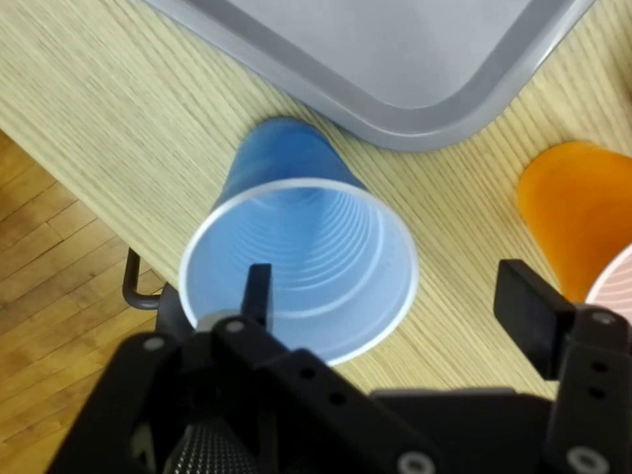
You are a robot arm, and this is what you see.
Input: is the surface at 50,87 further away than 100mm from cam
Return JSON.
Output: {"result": true}
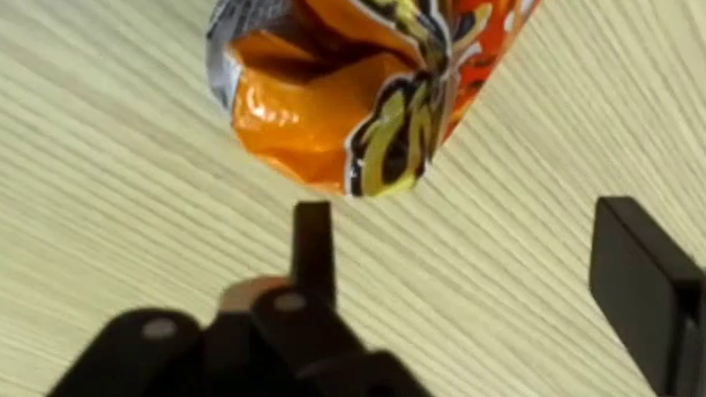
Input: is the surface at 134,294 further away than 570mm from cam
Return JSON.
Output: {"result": false}
